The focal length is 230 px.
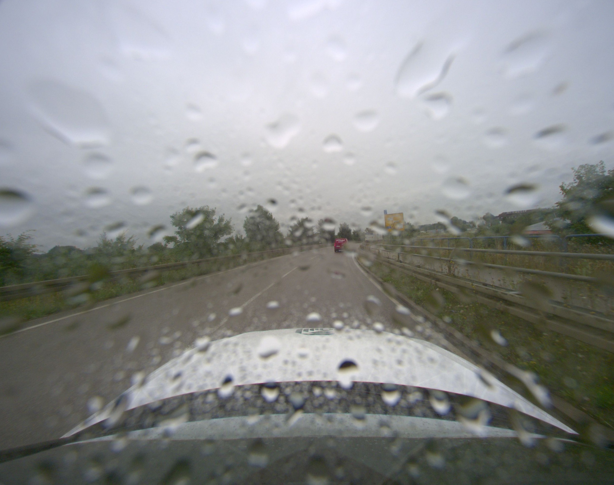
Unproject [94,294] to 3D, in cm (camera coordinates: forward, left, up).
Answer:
(638, 602, -145)

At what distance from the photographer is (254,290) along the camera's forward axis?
24.4ft

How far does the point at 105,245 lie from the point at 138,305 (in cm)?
1083

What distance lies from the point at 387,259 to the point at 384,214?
3904 centimetres

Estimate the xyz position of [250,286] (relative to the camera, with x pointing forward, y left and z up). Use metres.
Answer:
(7.95, 2.10, -1.56)

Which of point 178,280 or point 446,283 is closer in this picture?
point 446,283

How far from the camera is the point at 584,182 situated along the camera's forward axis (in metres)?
11.3

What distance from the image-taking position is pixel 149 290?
7921mm

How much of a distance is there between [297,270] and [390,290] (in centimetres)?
623

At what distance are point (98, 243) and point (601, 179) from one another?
27.5 m

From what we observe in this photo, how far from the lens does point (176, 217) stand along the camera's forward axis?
710 inches

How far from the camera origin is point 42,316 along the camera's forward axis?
5.02 metres

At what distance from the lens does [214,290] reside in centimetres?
731

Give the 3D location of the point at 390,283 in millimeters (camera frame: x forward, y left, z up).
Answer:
(7501, -2593, -1376)

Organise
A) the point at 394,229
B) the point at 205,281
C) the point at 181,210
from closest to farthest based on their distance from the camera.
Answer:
the point at 205,281 → the point at 181,210 → the point at 394,229

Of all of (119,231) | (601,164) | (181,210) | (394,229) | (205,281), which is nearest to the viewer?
(205,281)

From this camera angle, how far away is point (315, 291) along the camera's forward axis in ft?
23.4

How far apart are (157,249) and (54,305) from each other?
9480mm

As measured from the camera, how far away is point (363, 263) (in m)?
14.6

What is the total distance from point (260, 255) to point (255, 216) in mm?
12278

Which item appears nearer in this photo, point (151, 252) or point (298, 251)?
point (151, 252)

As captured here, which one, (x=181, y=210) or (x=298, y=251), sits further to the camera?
(x=298, y=251)

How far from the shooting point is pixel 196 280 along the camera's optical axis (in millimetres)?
9549
